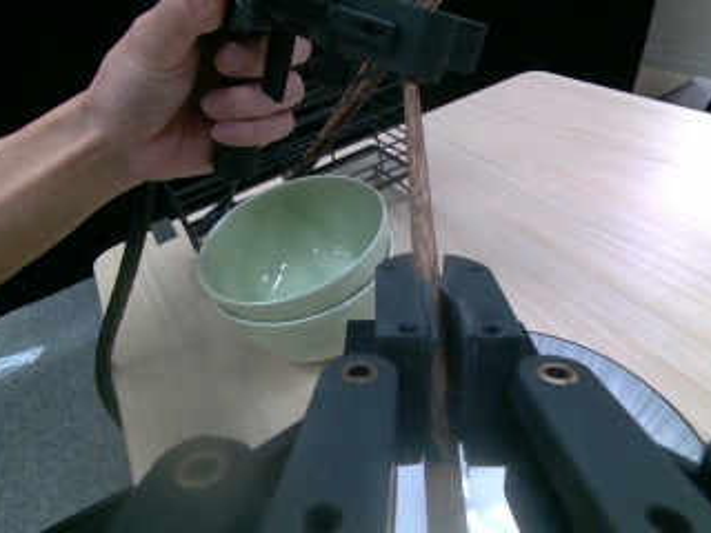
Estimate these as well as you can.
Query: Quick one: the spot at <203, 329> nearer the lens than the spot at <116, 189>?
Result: No.
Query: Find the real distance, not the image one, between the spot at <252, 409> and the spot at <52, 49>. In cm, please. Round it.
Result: 101
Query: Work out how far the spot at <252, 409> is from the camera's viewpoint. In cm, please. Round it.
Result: 31
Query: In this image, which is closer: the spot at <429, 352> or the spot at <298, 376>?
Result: spot at <429, 352>
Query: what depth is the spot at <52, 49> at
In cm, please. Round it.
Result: 99
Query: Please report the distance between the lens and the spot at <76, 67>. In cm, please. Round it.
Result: 103
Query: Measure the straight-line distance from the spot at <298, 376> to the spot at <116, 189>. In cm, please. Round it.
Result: 16
